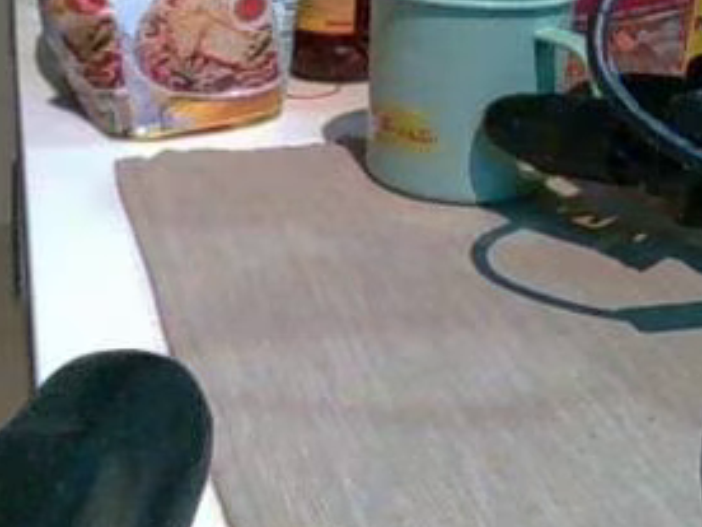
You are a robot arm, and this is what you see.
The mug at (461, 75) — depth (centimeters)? 39.1 cm
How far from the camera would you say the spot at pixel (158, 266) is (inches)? 14.1 in
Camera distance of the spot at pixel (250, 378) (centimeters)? 29.4 cm
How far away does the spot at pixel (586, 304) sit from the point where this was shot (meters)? 0.340 m
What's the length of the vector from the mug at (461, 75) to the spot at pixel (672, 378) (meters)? 0.148 m
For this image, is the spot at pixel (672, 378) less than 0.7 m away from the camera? yes
